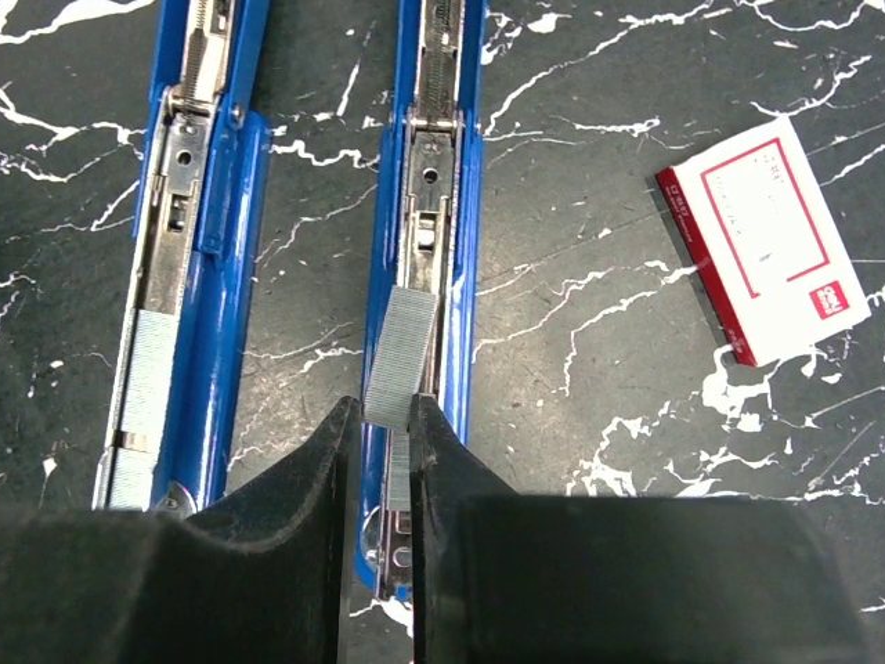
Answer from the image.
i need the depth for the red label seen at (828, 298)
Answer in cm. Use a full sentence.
The distance between the lens and the red label seen at (828, 298) is 18 centimeters.
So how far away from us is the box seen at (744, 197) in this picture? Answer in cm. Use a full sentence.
From the viewpoint of this photo, the box seen at (744, 197) is 18 centimeters away.
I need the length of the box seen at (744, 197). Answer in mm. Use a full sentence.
Lengthwise, the box seen at (744, 197) comes in at around 68 millimeters.
